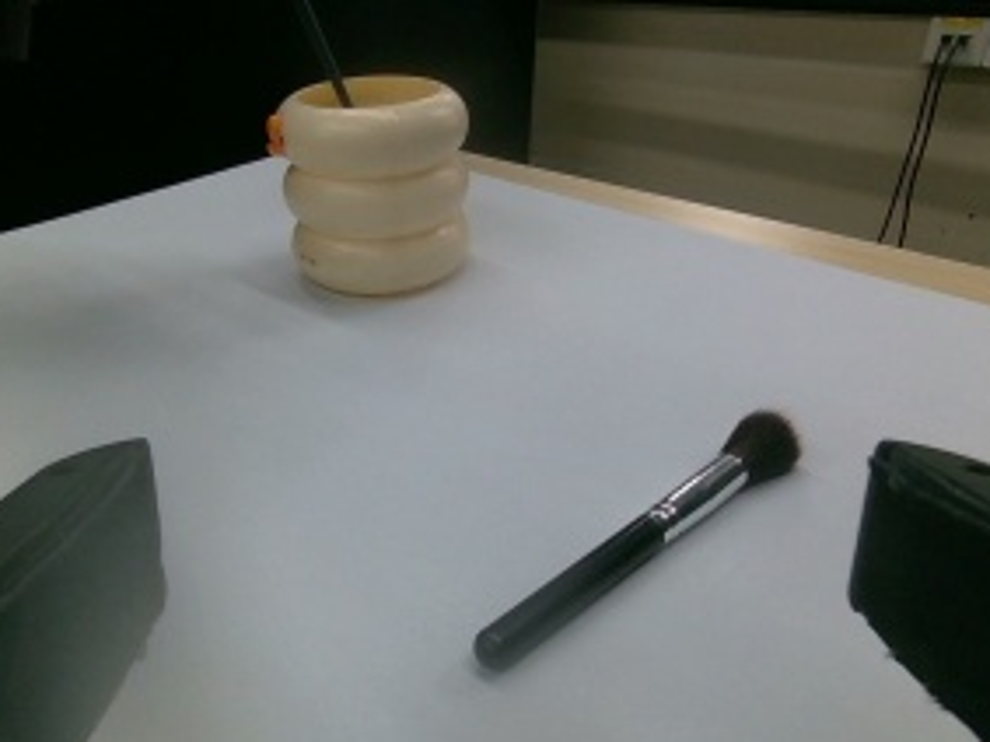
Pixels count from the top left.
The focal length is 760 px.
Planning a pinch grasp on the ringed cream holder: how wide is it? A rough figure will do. The ringed cream holder: about 10 centimetres.
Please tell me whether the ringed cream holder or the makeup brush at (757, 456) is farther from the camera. The ringed cream holder, I'd say.
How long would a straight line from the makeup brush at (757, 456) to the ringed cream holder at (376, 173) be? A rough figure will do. 22 centimetres
